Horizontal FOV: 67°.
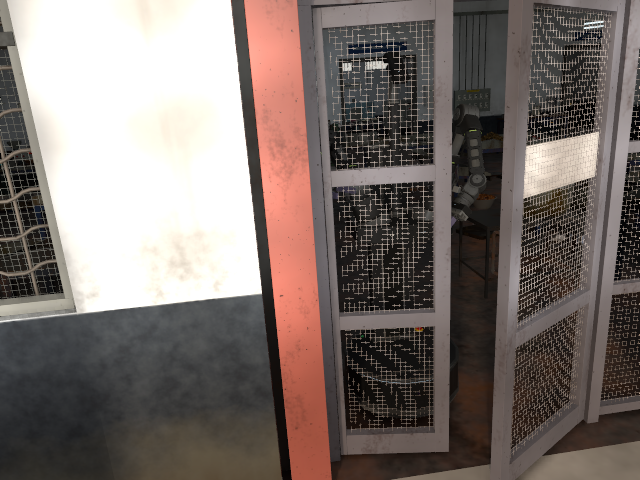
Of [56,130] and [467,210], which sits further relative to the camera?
[467,210]

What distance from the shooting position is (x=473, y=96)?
11.000m

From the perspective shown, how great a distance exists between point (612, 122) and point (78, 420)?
2.300 meters

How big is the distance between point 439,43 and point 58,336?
5.390ft

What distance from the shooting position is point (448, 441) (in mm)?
2106

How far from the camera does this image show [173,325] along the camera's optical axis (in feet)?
5.582

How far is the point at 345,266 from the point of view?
4563 millimetres

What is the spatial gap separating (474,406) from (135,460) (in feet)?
5.215

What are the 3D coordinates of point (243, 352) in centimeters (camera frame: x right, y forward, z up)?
(-27.8, 176.4, -40.9)

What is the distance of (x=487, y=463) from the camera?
6.751 ft

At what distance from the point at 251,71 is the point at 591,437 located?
2.108 m

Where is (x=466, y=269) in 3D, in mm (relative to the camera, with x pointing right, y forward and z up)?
(1293, 4278, -260)

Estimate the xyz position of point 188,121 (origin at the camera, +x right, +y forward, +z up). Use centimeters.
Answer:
(-41.4, 152.5, 37.3)

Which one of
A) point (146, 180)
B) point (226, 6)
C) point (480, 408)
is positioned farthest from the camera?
point (480, 408)

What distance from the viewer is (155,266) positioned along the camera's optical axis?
5.368 feet

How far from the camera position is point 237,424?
1.842 m

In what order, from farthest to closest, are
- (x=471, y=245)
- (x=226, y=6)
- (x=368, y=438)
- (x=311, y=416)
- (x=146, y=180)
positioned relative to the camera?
(x=471, y=245) > (x=368, y=438) > (x=311, y=416) > (x=146, y=180) > (x=226, y=6)

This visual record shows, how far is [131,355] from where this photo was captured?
1711mm

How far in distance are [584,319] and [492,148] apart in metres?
4.804

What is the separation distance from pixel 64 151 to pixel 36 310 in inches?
22.43

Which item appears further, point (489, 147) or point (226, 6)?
point (489, 147)

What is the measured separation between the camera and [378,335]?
262.5 centimetres
